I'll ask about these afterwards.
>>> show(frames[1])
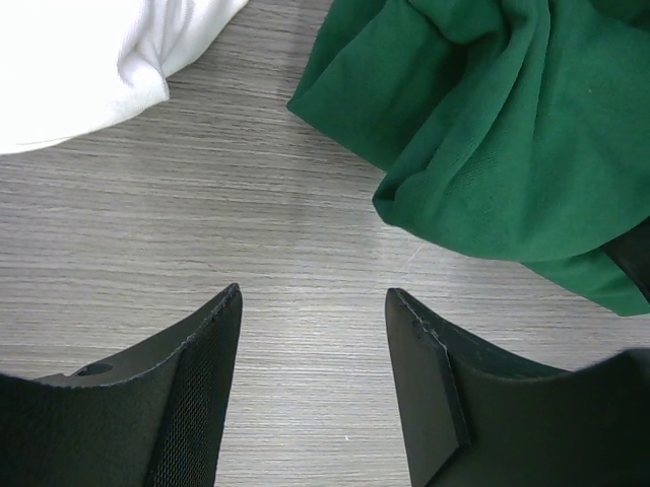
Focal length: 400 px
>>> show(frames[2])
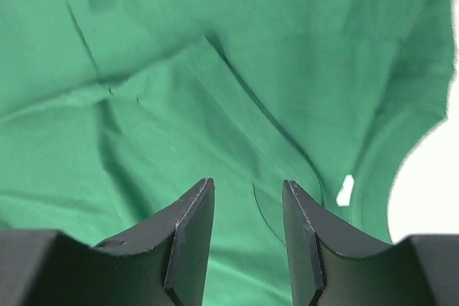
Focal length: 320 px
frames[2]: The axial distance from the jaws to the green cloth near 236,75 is 12.7 cm.
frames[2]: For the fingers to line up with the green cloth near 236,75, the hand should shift 1.1 cm left.
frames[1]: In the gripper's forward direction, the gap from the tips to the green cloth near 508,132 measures 3.1 cm.
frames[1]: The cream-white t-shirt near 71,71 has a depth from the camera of 14.8 cm.
